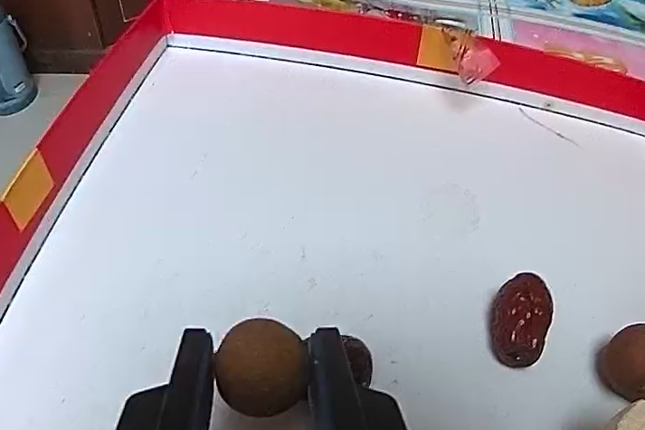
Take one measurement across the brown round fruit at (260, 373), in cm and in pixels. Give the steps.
Actual span ≈ 2.1 cm
Endpoints: (260, 318), (260, 416)
Span in pixels = 416 - 318 = 98 px
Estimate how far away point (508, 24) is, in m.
0.298
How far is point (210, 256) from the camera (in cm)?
18.5
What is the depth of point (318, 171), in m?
0.210
